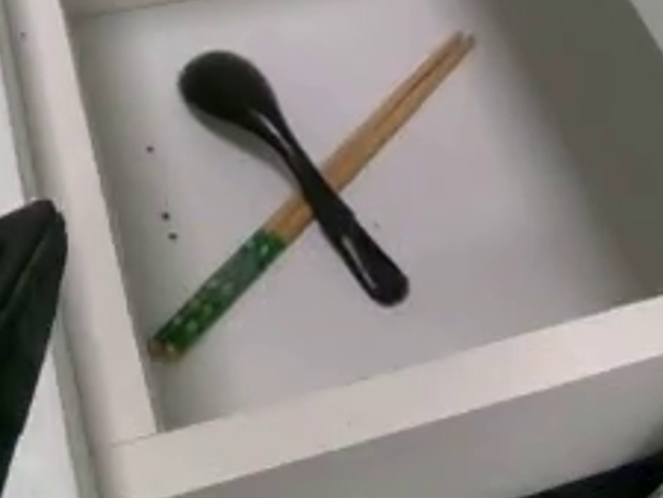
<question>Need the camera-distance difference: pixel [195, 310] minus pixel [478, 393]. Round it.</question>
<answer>0.17 m</answer>
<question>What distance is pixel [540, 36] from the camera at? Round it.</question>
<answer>0.51 m</answer>
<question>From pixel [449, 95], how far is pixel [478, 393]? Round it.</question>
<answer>0.26 m</answer>
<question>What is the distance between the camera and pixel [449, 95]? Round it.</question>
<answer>0.49 m</answer>
